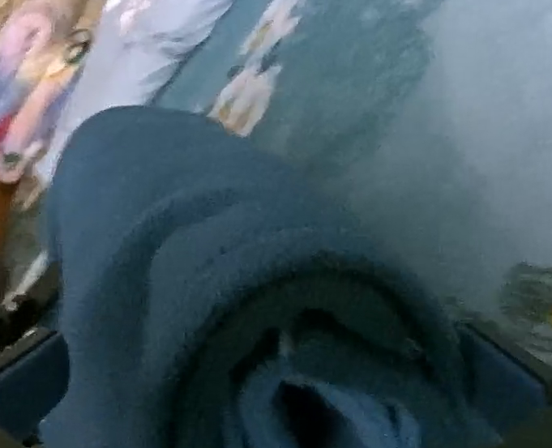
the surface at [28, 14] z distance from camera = 41.2 in
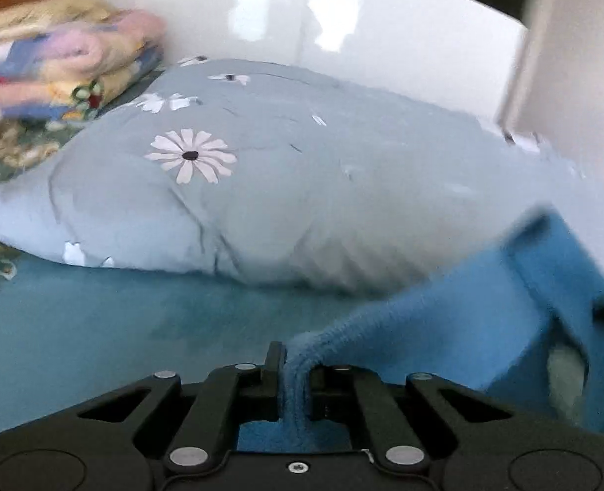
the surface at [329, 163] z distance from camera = 19.7 in
